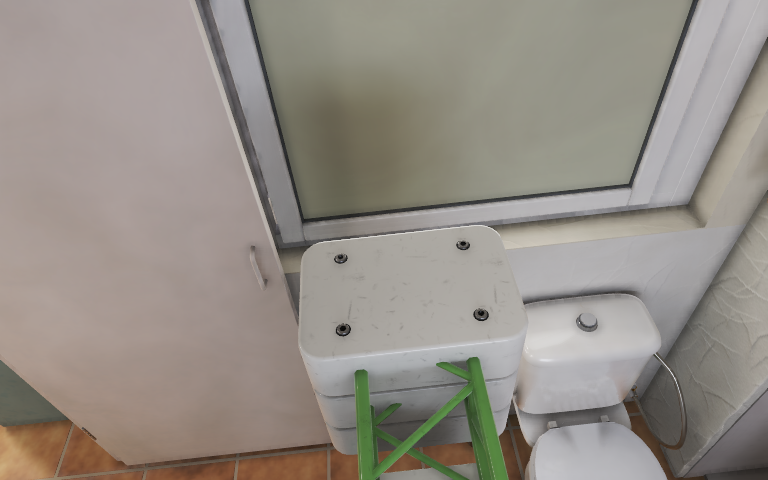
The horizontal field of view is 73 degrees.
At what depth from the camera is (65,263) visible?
1.18m

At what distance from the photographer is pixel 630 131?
47.72 inches

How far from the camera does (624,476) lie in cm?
142.6

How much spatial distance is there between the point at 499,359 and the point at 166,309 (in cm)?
101.1

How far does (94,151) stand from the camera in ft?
3.21

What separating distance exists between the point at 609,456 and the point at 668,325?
473 mm

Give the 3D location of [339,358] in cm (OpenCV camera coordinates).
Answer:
(-4.8, 12.8, 56.4)

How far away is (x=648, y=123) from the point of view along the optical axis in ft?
3.94

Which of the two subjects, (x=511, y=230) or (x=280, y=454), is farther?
(x=280, y=454)

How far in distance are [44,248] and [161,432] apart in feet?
3.08

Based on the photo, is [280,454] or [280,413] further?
[280,454]

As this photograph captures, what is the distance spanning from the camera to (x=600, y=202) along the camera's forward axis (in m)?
1.34

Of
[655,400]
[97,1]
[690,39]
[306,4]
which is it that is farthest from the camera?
[655,400]

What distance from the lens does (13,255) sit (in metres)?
1.15

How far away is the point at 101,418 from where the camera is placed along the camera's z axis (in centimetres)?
171.3

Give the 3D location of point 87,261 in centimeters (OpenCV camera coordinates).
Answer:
(-67.3, 4.9, 118.4)

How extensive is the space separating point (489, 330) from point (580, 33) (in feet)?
2.41

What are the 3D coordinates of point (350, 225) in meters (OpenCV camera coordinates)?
(-0.085, -0.037, 1.331)

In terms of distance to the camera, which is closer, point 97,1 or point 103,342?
point 97,1

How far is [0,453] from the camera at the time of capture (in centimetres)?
207.3

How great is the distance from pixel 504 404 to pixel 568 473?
94.3 centimetres

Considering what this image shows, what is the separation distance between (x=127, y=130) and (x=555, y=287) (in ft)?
3.70

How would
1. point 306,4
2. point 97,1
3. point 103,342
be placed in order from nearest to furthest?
point 97,1 < point 306,4 < point 103,342
